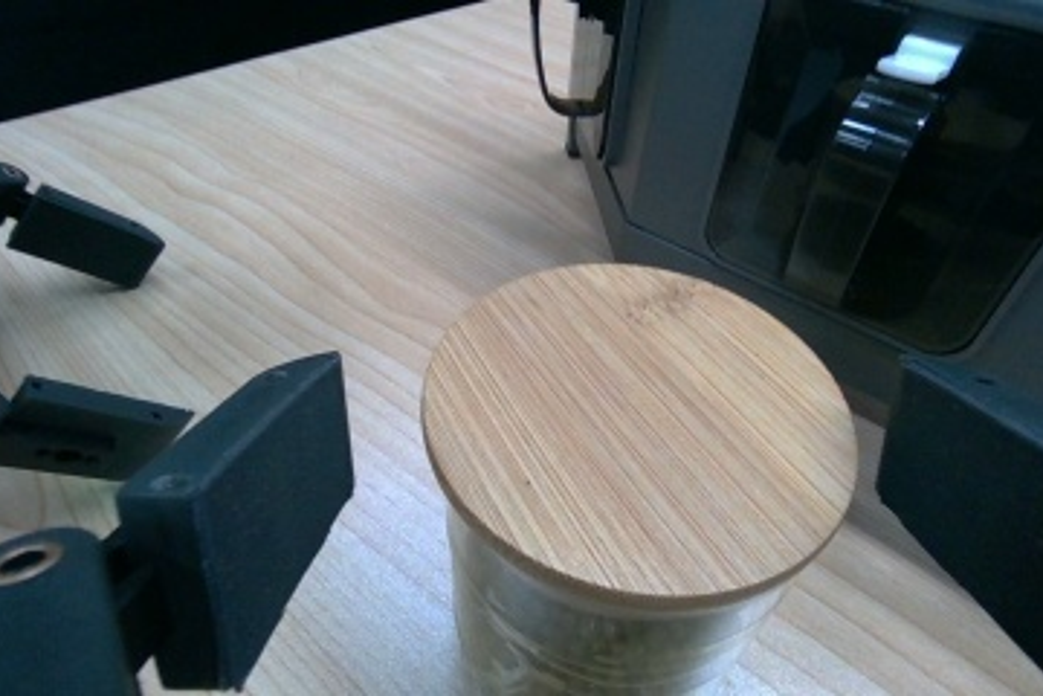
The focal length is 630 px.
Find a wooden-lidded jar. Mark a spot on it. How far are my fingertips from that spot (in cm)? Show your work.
Where the fingertips would meet: at (607, 383), depth ≈ 11.2 cm
Wooden-lidded jar: at (641, 448), depth ≈ 9.1 cm
Forward = object depth − fingertip depth = 9.1 − 11.2 = -2.1 cm
Right of the fingertips ≈ 0.3 cm
Down from the fingertips ≈ 0.8 cm
Straight-line distance = √(forward² + right² + down²) = √((-2.1)² + 0.3² + 0.8²) = 2.3 cm
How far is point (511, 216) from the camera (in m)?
0.29
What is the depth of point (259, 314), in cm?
23.2
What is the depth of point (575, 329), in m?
0.11
